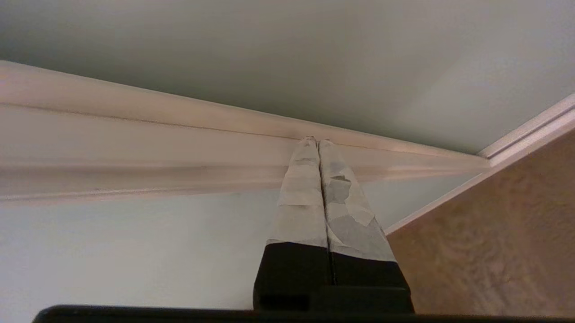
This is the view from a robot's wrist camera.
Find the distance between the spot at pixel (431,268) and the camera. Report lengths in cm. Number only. 81.5
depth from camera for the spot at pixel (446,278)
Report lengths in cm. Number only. 78.8
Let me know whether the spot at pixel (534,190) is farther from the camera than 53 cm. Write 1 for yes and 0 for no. 1
